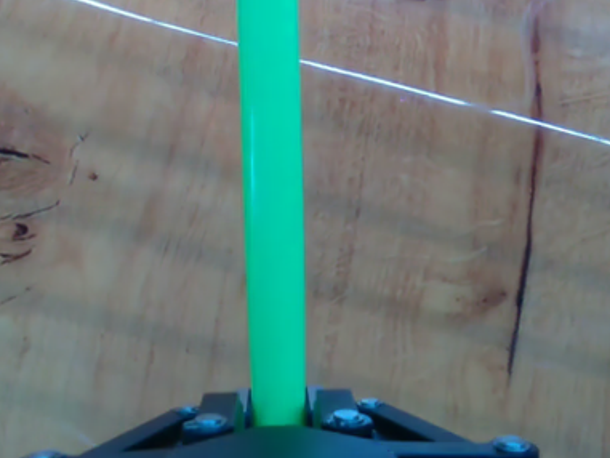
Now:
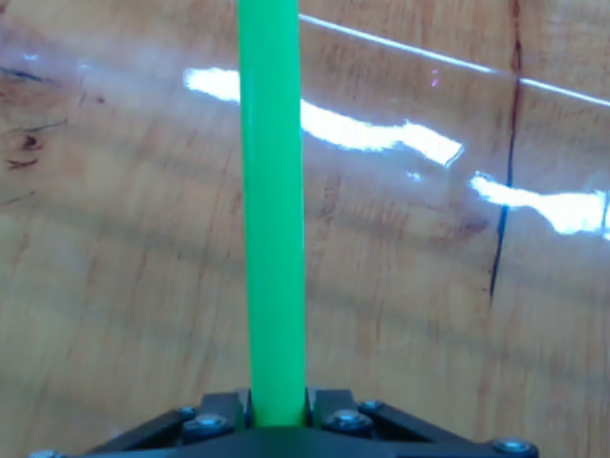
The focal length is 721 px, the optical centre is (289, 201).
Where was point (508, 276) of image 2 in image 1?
[526, 352]
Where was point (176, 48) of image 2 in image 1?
[171, 110]
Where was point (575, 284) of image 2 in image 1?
[594, 356]
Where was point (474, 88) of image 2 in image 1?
[491, 142]
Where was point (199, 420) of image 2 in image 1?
on the gripper
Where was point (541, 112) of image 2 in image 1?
[563, 167]
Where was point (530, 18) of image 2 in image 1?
[551, 53]
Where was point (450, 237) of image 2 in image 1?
[467, 313]
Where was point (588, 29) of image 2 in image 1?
out of view
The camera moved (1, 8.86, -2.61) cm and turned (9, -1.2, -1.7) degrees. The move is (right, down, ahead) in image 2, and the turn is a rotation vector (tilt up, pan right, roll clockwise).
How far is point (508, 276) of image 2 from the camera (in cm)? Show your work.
In image 1: (526, 352)
Lens distortion: small
Without the rotation = (526, 352) rotated by (-9, 1.2, 1.7) degrees = (548, 485)
Parallax in y = 485 - 276 = 209 px
Pixels from centre = 485 - 201 = 284 px
Depth = (focal length × move down - pixels from centre × move ahead) / parallax = (721 × 8.86 - 284 × (-2.61)) / 209 = (6388.06 - (-741.24)) / 209 = 7129.3 / 209 = 34.1 cm
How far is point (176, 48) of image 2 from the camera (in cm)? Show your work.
In image 1: (171, 110)
Lens distortion: small
Without the rotation = (171, 110) rotated by (-9, 1.2, 1.7) degrees = (188, 221)
Parallax in y = 221 - 48 = 173 px
Pixels from centre = 221 - 201 = 20 px
Depth = (focal length × move down - pixels from centre × move ahead) / parallax = (721 × 8.86 - 20 × (-2.61)) / 173 = (6388.06 - (-52.2)) / 173 = 6440.26 / 173 = 37.2 cm
